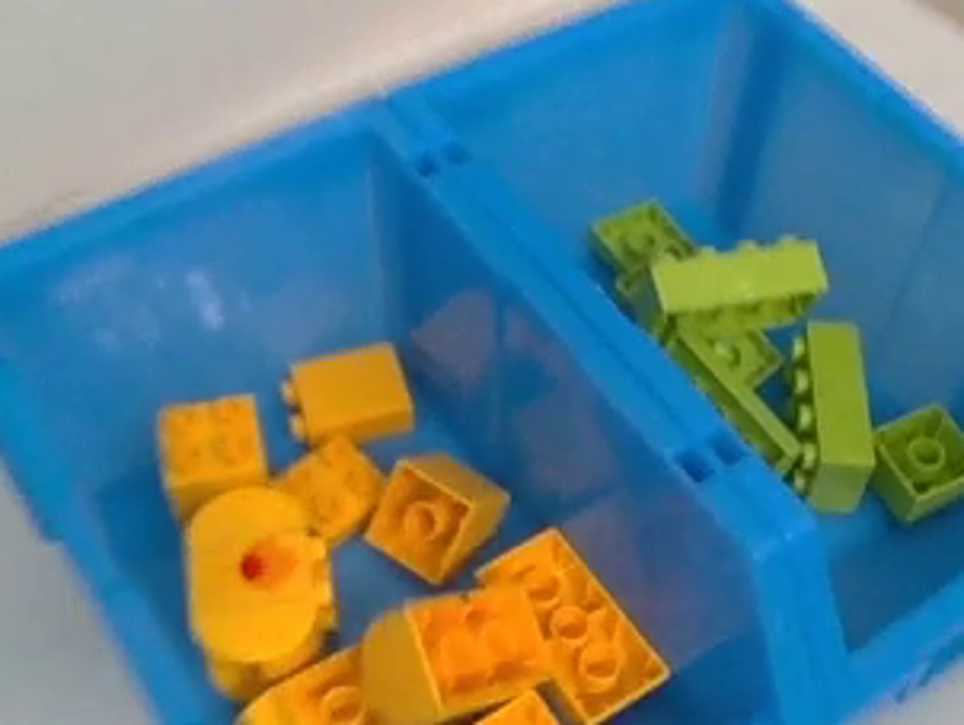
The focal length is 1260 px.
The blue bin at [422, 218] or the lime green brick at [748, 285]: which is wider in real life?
The blue bin
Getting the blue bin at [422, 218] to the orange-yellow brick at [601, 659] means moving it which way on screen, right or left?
Right
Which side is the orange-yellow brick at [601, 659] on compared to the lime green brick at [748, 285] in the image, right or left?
Left
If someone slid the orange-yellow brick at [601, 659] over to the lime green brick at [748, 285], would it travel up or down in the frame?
Up
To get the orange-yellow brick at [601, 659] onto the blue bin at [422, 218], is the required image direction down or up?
Up
